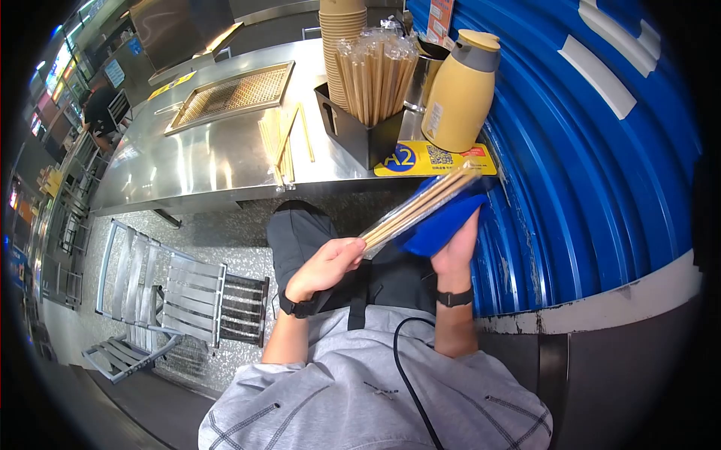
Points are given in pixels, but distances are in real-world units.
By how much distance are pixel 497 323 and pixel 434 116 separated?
0.537 metres

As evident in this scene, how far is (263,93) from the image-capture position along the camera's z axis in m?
0.671

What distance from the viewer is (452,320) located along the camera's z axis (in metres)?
0.339

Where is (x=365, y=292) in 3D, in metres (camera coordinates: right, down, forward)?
(0.019, 0.175, 0.493)

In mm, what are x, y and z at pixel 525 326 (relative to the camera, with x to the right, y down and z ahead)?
(362, 243, 350)

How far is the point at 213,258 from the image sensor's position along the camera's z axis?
1.126 meters

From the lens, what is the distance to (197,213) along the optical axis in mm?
1277

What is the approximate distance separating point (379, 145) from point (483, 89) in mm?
256

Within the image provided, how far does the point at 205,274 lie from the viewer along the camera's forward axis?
0.672 metres

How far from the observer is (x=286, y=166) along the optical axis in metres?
0.501

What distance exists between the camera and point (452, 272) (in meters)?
0.336

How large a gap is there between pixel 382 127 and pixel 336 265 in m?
0.261

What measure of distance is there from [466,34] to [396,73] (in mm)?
182

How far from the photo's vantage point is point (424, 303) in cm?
49.4

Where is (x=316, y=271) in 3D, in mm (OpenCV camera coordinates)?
(-59, 85, 331)

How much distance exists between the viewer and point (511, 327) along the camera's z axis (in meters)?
0.405

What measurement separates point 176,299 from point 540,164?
3.770ft
